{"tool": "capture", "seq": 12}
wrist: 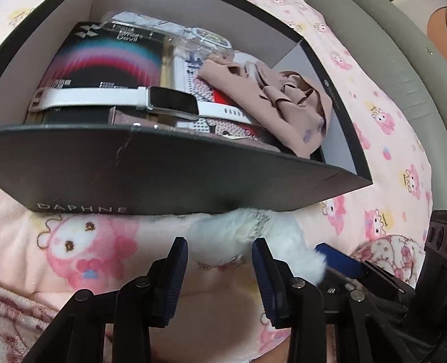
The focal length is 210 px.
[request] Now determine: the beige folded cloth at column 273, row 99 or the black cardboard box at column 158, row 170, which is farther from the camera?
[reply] beige folded cloth
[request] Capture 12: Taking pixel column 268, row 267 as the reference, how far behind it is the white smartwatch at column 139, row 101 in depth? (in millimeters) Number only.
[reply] 43
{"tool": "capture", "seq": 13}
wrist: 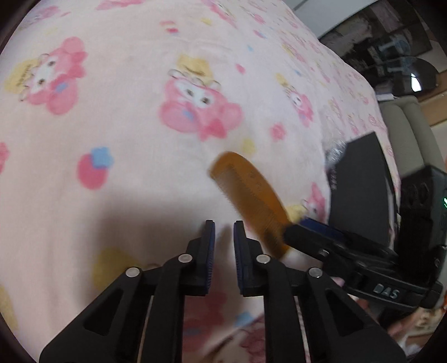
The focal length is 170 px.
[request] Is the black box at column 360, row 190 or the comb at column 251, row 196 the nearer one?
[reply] comb
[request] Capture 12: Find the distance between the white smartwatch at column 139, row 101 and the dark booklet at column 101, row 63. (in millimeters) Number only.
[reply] 59
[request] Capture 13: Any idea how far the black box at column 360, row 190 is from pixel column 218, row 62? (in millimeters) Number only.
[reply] 266
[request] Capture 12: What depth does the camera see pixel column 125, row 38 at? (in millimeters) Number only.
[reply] 149
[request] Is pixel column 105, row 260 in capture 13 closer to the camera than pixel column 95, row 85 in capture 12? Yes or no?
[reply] Yes.
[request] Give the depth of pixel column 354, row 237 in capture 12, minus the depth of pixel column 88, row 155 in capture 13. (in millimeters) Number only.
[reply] 194
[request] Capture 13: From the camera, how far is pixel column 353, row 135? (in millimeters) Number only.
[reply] 404
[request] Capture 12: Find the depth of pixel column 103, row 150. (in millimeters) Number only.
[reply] 65
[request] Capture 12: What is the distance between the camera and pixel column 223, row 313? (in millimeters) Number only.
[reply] 147
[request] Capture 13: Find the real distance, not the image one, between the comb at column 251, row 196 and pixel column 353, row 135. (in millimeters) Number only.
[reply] 483
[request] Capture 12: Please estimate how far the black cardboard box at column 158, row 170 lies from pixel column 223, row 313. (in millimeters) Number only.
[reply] 131
